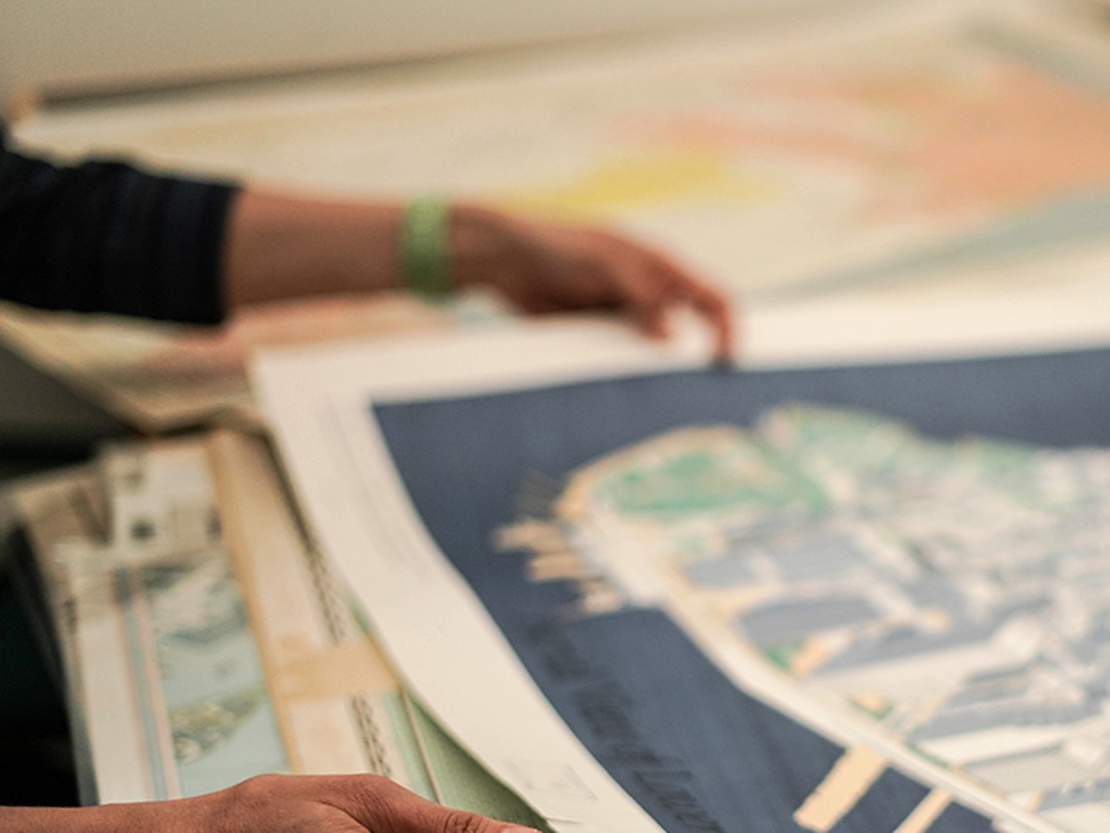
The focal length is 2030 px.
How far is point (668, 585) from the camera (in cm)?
99.8
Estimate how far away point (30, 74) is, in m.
1.47
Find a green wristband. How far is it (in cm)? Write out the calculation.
Position in the image: (426, 247)
Opposite edges: (426, 198), (426, 298)
Size in the image = 298 - 198 = 100 px
True size ≈ 5.8 cm
Depth = focal length * true size / size in the image = 2030 * 5.8 / 100 = 117.7 cm
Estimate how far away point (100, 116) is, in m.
1.51
